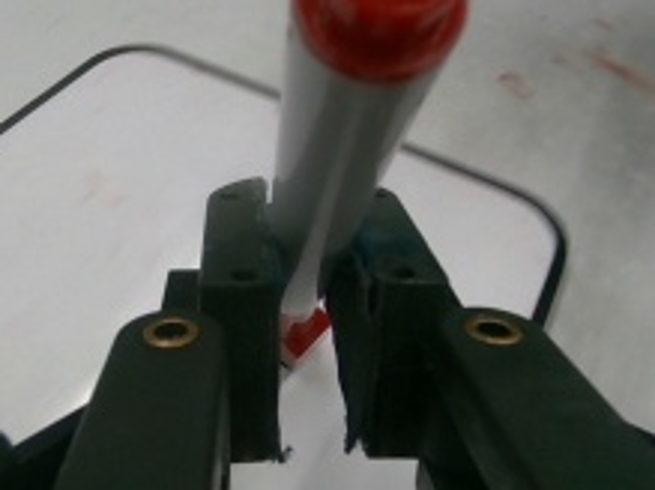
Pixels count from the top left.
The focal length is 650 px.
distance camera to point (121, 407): 6.0 centimeters
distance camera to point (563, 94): 24.3 centimeters
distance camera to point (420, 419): 8.5 centimeters
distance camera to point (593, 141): 22.6 centimeters
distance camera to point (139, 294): 15.4 centimeters
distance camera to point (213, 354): 7.0 centimeters
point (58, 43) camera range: 22.4 centimeters
